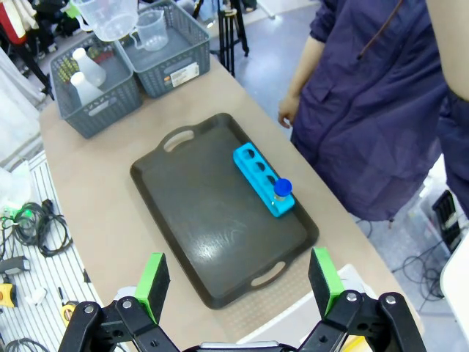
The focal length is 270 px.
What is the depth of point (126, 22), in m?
0.392
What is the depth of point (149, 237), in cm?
57.6
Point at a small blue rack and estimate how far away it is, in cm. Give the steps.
Pixel: (261, 176)
Edges: (239, 147), (286, 210)
Size in pixels = sqrt((286 - 239)**2 + (210 - 147)**2) = 79 px
Physical size ~ 17.0 cm
Distance from the camera = focal length * physical size / size in pixels = 270 * 17.0 / 79 = 58.1 cm
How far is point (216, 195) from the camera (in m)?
0.605
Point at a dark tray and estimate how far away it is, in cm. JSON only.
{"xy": [225, 238], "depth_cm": 57.0}
